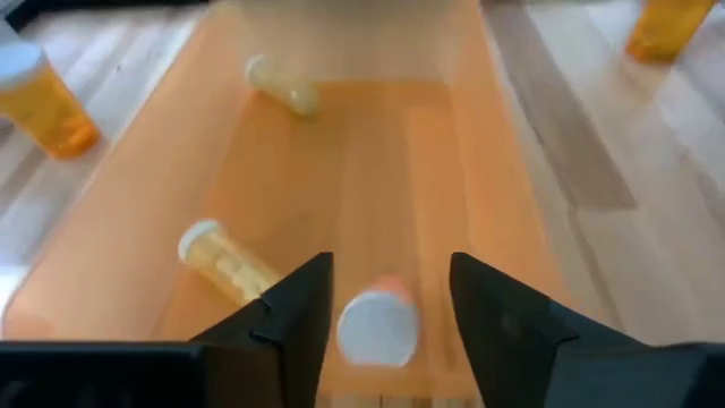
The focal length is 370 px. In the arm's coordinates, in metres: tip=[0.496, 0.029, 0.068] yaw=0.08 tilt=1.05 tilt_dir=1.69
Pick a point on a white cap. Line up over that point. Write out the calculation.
White cap: at (20, 54)
Where the gripper would land: (400, 361)
Gap right in the picture ≈ -0.247 m
Gap up in the picture ≈ 0.184 m
Picture right, in the arm's axes = (cos(yaw), sin(yaw)) = (cos(0.08), sin(0.08)) = (0.997, 0.080)
Picture up, in the arm's axes = (-sin(yaw), cos(yaw)) = (-0.080, 0.997)
Move = gap right * picture right + gap up * picture up = -0.247 * (0.997, 0.080) + 0.184 * (-0.080, 0.997) = (-0.261, 0.164) m
Goal = tip + move = (0.496, 0.029) + (-0.261, 0.164) = (0.235, 0.193) m
Distance to move = sqrt((-0.261)^2 + 0.164^2) = 0.308 m
Lined up before the move (within 0.02 m)? 0.308 >= 0.02, so no
